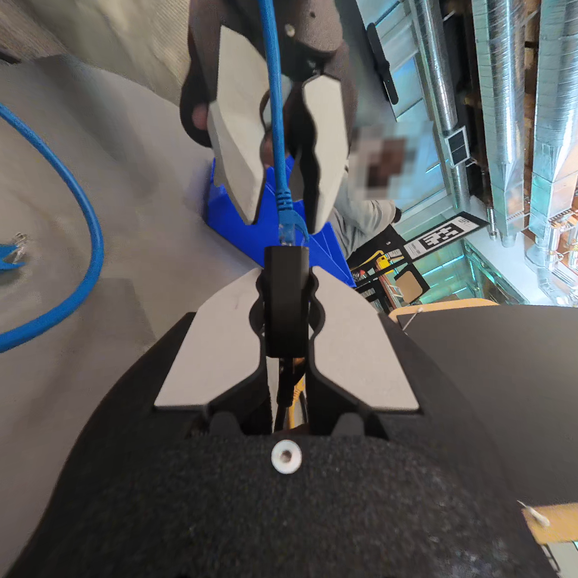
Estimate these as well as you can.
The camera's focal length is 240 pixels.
Q: Which is the more faraway one, the surface at (58, 242) or the blue ethernet plug seen at (286, 231)?
A: The surface at (58, 242)
Q: Distance of the surface at (324, 542) from the lens?
A: 3.9 centimetres
Q: The small black switch seen at (286, 300) is how far from the camera?
A: 10.8 centimetres
